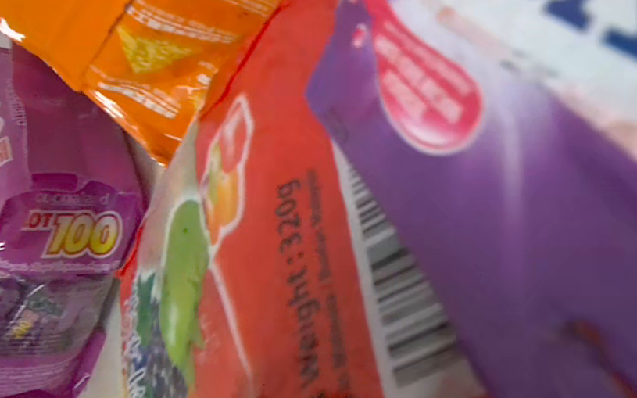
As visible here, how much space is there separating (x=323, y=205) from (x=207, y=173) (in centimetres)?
4.4

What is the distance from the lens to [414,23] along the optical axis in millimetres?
65

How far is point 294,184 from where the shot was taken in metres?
0.09

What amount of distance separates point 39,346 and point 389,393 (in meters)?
0.28

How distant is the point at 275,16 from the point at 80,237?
0.20 m

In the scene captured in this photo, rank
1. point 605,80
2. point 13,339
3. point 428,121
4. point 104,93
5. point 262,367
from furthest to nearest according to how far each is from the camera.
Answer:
1. point 13,339
2. point 104,93
3. point 262,367
4. point 428,121
5. point 605,80

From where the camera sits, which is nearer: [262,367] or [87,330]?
[262,367]

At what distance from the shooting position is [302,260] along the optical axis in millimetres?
86

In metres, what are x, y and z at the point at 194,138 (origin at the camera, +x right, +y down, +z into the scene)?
(-0.028, -0.014, 0.135)

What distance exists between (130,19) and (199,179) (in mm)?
46

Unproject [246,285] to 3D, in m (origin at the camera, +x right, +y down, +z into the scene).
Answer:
(-0.011, 0.013, 0.097)

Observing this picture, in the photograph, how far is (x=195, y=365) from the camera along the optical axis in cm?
11.5

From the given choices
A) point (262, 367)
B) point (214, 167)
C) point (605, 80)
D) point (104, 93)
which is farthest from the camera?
point (104, 93)

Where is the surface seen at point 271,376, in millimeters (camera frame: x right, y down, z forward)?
(-6, 25, 87)

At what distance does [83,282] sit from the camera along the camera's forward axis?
0.965 feet

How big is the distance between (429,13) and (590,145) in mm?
29

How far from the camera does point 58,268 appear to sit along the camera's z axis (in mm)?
287

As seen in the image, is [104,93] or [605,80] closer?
[605,80]

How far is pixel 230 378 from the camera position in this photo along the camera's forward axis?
0.10 meters

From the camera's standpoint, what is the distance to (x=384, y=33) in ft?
0.23

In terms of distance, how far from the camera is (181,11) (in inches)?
5.33
